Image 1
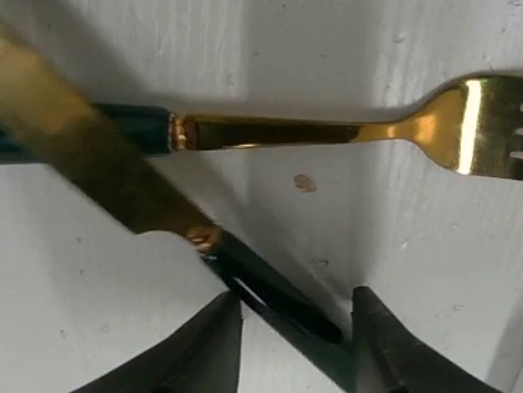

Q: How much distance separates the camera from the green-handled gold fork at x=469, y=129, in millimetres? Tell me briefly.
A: Roughly 120 mm.
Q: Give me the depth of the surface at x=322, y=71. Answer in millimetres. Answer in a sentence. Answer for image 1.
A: It's about 117 mm away.
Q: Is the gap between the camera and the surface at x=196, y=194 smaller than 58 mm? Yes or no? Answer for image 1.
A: No.
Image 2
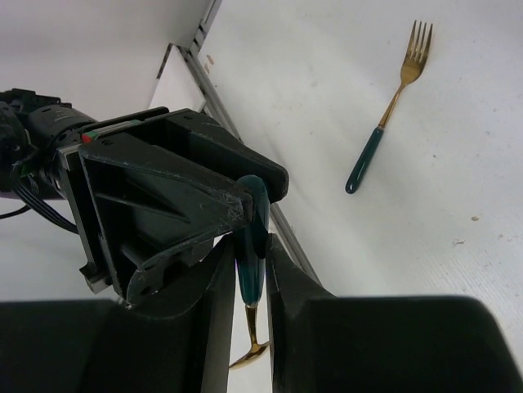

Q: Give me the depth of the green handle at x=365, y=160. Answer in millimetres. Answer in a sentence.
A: That's 371 mm.
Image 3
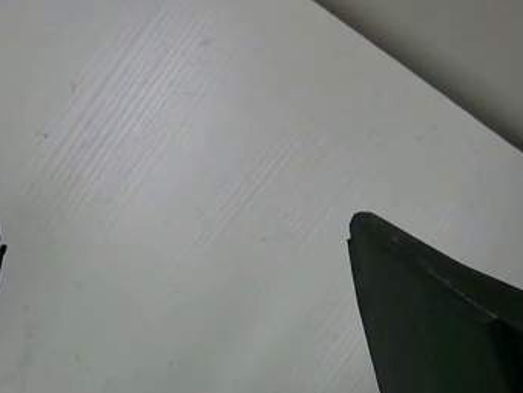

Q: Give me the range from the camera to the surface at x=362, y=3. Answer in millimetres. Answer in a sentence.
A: That's 386 mm.
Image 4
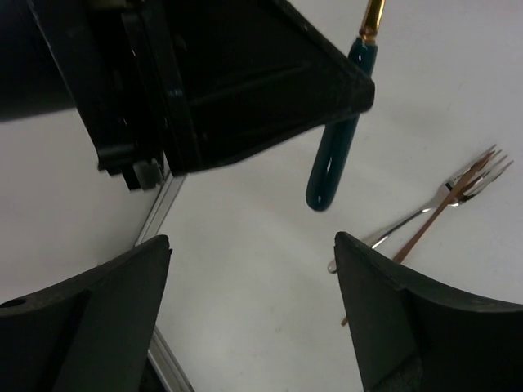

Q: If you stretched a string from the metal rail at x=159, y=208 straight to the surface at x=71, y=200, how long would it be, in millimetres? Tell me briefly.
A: Estimated: 149 mm.
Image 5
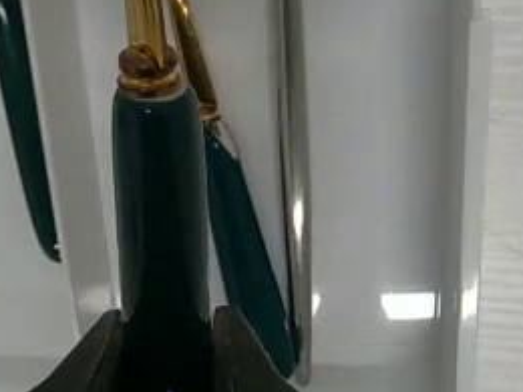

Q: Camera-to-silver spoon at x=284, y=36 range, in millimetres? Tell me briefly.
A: Looks like 209 mm.
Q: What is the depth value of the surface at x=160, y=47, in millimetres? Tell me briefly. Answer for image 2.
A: Somewhere near 721 mm.
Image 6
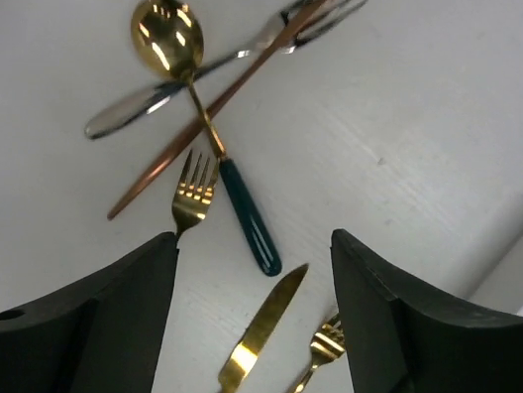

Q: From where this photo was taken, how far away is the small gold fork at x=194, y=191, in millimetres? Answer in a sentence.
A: I'd estimate 256 mm.
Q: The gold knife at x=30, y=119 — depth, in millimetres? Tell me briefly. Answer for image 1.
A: Maybe 115 mm.
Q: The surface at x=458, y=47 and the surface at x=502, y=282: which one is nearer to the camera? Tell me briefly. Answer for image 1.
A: Going with the surface at x=458, y=47.
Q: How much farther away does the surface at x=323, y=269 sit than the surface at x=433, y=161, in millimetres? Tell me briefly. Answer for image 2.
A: Close to 113 mm.
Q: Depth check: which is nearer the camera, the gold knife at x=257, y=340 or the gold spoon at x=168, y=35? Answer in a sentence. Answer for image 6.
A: It looks like the gold spoon is nearer.
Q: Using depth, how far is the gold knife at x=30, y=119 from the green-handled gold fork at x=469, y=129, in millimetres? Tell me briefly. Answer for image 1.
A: Roughly 91 mm.
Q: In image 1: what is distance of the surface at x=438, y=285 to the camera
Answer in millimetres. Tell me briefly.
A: Approximately 148 mm.
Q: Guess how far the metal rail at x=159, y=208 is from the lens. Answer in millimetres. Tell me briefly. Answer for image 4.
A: About 595 mm.
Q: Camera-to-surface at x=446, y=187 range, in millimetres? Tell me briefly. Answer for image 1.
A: Approximately 132 mm.
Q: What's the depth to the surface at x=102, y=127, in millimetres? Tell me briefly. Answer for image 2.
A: Estimated at 165 mm.
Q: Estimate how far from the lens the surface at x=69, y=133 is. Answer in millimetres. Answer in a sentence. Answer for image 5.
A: It's about 223 mm away.
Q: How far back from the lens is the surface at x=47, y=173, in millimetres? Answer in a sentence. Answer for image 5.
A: The depth is 222 mm.
